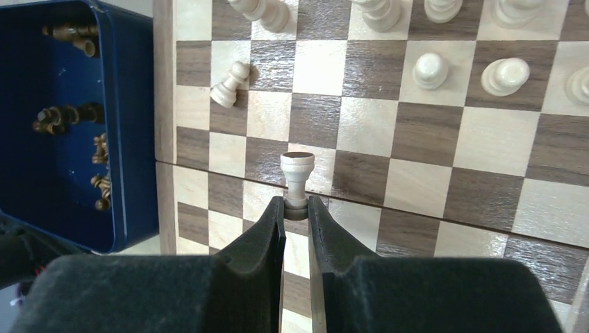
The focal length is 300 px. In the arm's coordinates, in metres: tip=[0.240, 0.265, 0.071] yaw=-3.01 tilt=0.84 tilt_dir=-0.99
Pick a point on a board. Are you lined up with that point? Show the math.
Board: pixel (417, 139)
Spot straight below the gripper: (323, 188)
Error right in the picture: about 0.051 m
Error up in the picture: about 0.031 m
Picture right, in the arm's axes = (cos(yaw), sin(yaw)) = (cos(-3.01), sin(-3.01)) = (-0.991, -0.131)
Picture up, in the arm's axes = (-sin(yaw), cos(yaw)) = (0.131, -0.991)
Move = error right * picture right + error up * picture up = 0.051 * (-0.991, -0.131) + 0.031 * (0.131, -0.991) = (-0.046, -0.037) m
New position = tip + move = (0.240, 0.265) + (-0.046, -0.037) = (0.194, 0.228) m
Distance to move = sqrt((-0.046)^2 + (-0.037)^2) = 0.059 m
Lined up (within 0.02 m)? 0.059 >= 0.02, so no
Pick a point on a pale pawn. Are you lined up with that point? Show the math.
Pale pawn: pixel (229, 84)
Spot straight below the gripper: (323, 188)
Error right in the picture: about -0.058 m
Error up in the picture: about 0.062 m
Picture right, in the arm's axes = (cos(yaw), sin(yaw)) = (cos(-3.01), sin(-3.01)) = (-0.991, -0.131)
Picture up, in the arm's axes = (-sin(yaw), cos(yaw)) = (0.131, -0.991)
Move = error right * picture right + error up * picture up = -0.058 * (-0.991, -0.131) + 0.062 * (0.131, -0.991) = (0.066, -0.054) m
New position = tip + move = (0.240, 0.265) + (0.066, -0.054) = (0.306, 0.211) m
Distance to move = sqrt(0.066^2 + (-0.054)^2) = 0.085 m
Lined up (within 0.02 m)? 0.085 >= 0.02, so no
